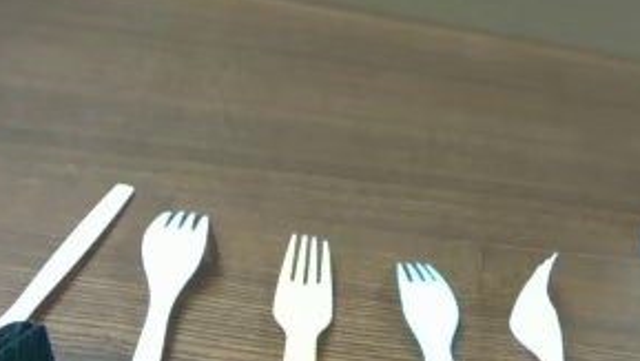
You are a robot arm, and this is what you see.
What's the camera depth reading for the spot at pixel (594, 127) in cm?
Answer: 50.8
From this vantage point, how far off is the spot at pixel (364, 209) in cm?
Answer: 39.9
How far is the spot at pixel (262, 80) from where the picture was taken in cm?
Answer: 49.5
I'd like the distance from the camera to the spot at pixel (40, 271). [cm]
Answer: 33.5
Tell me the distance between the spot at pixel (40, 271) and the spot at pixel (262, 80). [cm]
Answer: 20.9
